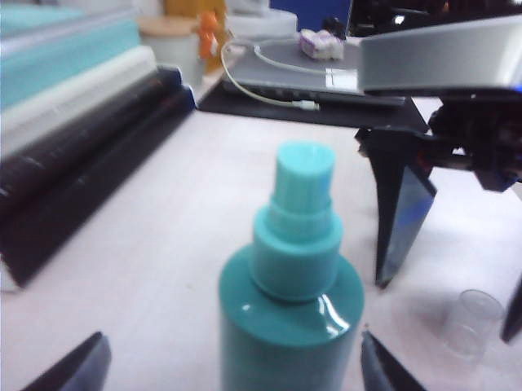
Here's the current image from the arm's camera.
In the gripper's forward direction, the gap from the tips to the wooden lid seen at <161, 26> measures 408 millimeters.
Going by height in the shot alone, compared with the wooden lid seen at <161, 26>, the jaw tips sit lower.
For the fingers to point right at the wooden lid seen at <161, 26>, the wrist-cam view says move up.
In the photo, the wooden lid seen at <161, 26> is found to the left of the gripper.
